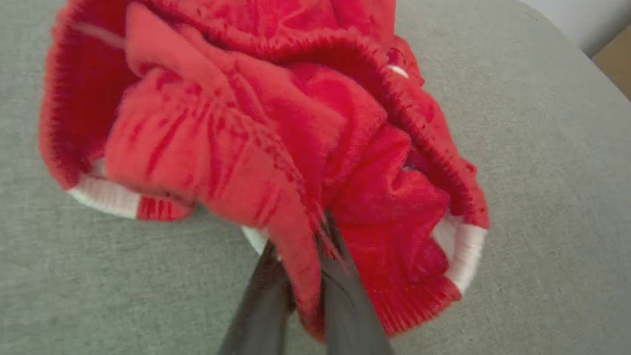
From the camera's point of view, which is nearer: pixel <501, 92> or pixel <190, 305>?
pixel <190, 305>
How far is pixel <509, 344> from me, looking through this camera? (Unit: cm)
15.2
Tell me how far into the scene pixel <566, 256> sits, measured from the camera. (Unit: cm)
19.1
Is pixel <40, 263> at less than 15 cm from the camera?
Yep.
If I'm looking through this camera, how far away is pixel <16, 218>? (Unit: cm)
10.7
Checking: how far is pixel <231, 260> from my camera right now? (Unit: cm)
12.4
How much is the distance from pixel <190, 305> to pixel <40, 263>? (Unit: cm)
4.9
